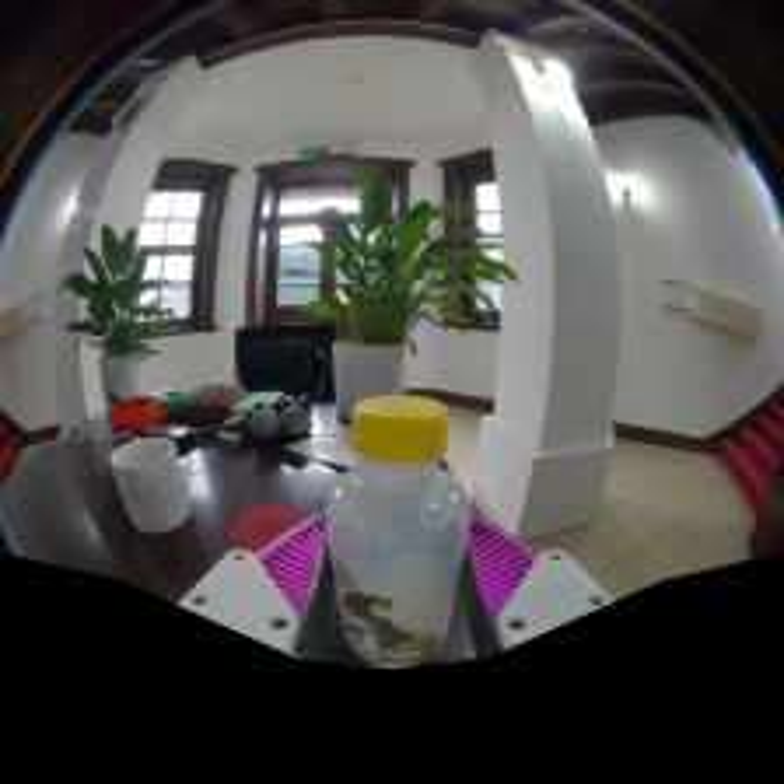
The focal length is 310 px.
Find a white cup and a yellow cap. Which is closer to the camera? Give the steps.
White cup: pixel (148, 474), depth ≈ 21.4 cm
Yellow cap: pixel (390, 428), depth ≈ 9.8 cm
Compare the depths: 9.8 < 21.4
Answer: yellow cap
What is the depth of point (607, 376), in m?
1.062
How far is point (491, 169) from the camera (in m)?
2.674
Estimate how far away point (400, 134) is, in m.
2.662
